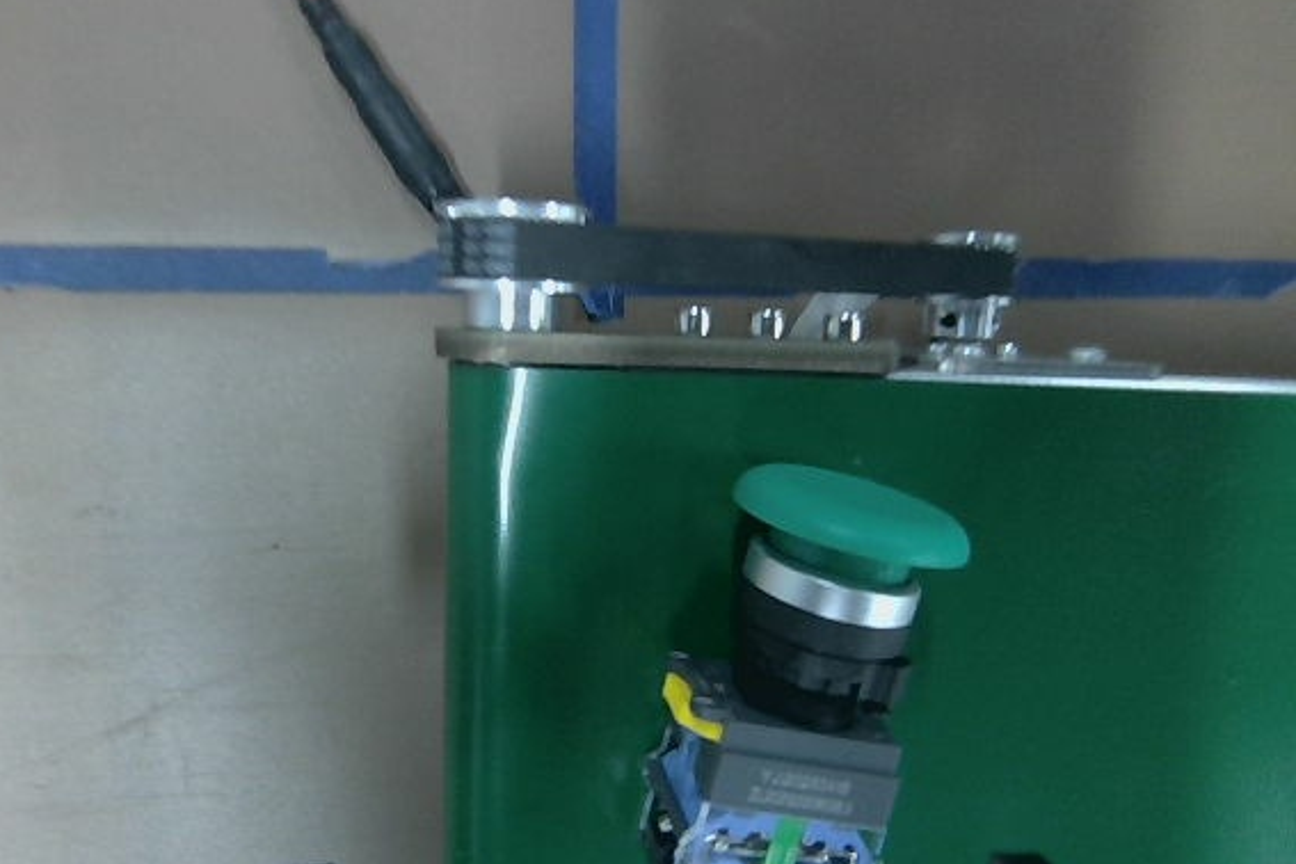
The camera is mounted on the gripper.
Input: Tell me the actual length of the green button.
1) 14 millimeters
2) 25 millimeters
3) 44 millimeters
4) 77 millimeters
Output: 3
